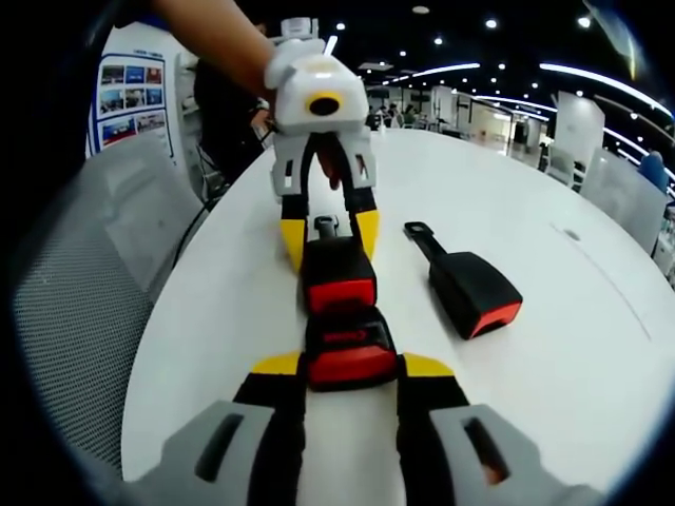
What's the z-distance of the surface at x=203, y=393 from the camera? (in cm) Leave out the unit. 10.1
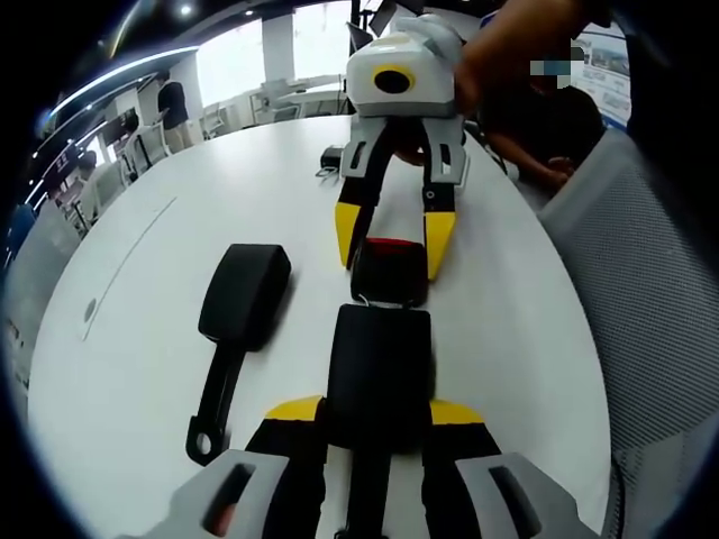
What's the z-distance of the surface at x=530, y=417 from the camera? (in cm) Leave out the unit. 10.7
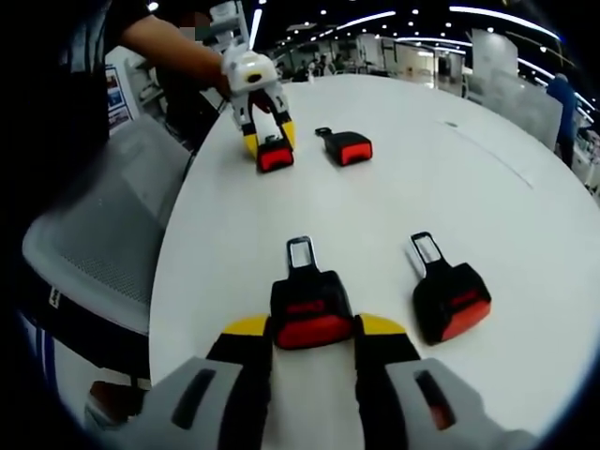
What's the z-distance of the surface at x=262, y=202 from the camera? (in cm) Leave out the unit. 22.7
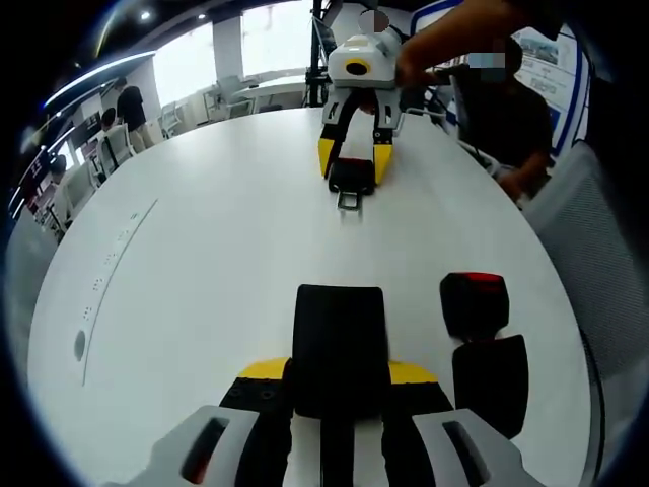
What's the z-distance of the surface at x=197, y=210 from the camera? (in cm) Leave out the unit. 21.6
